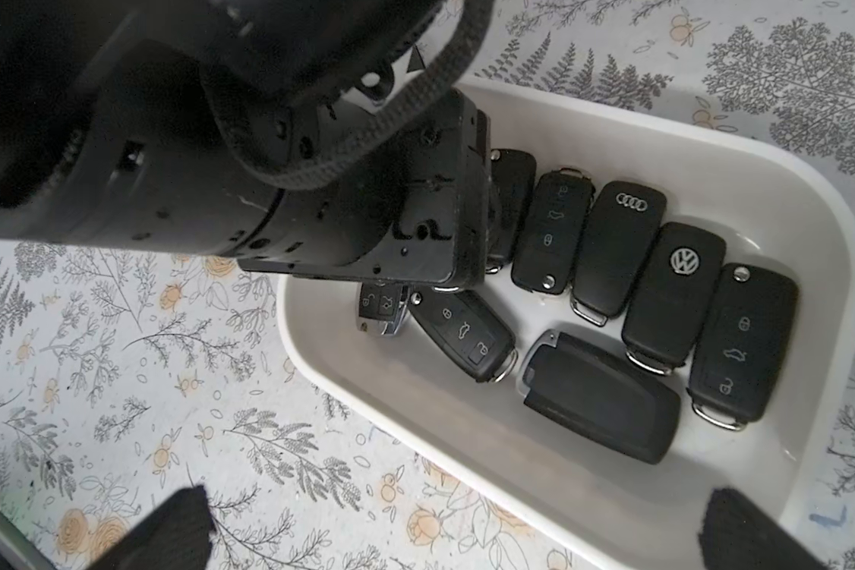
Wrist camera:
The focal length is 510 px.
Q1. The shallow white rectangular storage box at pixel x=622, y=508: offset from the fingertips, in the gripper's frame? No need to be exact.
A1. Right: 7 centimetres, down: 12 centimetres, forward: 9 centimetres.

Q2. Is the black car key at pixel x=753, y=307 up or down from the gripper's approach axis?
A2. Down.

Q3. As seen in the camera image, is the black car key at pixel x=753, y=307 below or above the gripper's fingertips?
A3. Above.

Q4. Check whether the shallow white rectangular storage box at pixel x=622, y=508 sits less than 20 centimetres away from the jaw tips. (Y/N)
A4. Y.

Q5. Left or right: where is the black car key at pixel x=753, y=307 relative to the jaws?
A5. Right.

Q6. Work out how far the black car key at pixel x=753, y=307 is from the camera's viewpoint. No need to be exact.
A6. About 23 centimetres.

